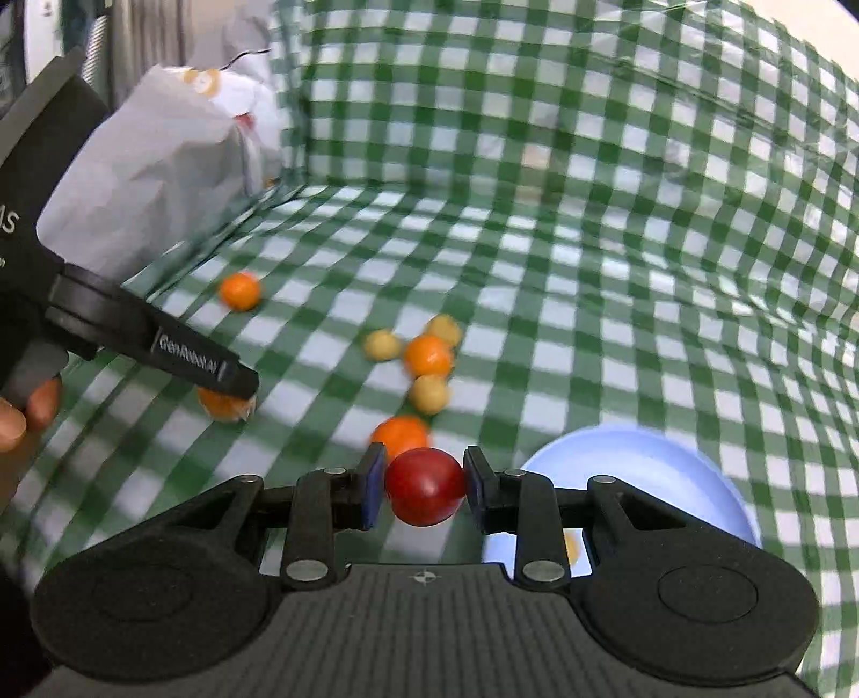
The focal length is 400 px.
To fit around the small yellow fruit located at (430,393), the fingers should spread 1.1 inches.
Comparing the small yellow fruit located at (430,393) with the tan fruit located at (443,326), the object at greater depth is the tan fruit.
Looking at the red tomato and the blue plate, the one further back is the blue plate.
